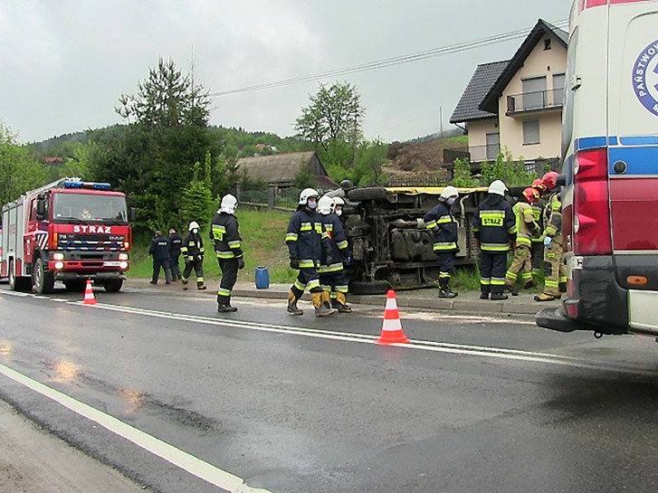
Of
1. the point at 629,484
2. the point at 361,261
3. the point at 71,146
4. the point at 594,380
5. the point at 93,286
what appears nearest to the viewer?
the point at 629,484

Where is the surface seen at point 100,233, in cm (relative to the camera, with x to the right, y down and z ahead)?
(-622, -34, 1896)

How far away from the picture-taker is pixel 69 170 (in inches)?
2456

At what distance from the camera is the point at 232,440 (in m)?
4.52

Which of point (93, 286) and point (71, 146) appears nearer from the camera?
point (93, 286)

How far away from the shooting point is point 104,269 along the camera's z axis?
19049 mm

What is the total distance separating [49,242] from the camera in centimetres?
1838

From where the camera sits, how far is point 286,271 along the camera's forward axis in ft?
65.5

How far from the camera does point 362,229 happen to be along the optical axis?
1303cm

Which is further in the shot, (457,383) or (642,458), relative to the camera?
(457,383)

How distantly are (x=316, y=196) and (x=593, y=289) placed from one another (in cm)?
669

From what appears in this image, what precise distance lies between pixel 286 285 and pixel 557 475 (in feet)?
48.1

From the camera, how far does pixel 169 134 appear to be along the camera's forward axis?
98.8 ft

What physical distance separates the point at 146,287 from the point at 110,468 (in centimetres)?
1893

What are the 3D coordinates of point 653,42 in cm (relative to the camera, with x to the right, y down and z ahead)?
(216, -136, 453)

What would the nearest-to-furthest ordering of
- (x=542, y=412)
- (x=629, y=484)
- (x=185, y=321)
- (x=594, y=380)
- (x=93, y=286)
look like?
(x=629, y=484) → (x=542, y=412) → (x=594, y=380) → (x=185, y=321) → (x=93, y=286)

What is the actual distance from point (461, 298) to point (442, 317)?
1376mm

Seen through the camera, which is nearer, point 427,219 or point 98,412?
point 98,412

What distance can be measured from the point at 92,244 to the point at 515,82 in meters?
31.1

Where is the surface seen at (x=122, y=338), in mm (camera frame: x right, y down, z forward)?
(-2780, 1245, 9391)

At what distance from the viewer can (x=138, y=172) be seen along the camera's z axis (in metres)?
31.0

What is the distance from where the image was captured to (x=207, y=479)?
12.5 ft

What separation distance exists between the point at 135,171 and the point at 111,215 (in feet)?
41.7
